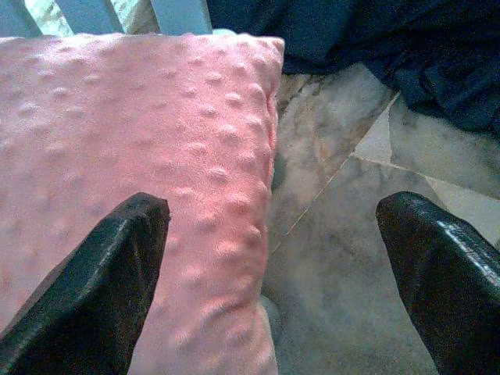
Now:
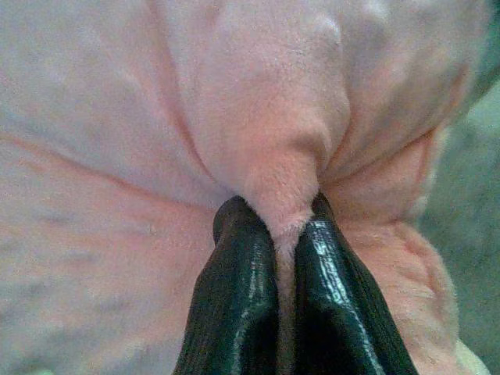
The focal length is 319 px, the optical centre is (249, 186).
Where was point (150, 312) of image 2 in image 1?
hidden
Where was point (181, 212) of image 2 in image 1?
hidden
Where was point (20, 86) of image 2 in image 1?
out of view
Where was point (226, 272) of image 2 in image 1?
on the gripper
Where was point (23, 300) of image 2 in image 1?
out of view
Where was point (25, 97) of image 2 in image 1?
out of view
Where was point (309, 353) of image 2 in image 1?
on the gripper
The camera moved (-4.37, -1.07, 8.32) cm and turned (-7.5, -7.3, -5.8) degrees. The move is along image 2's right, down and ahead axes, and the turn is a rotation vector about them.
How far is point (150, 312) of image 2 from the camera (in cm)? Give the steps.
In image 1: hidden, so can't triangulate
Depth by eye ≈ 10.2 cm
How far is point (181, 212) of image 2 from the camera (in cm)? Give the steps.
In image 1: hidden, so can't triangulate
Depth by eye ≈ 11.0 cm
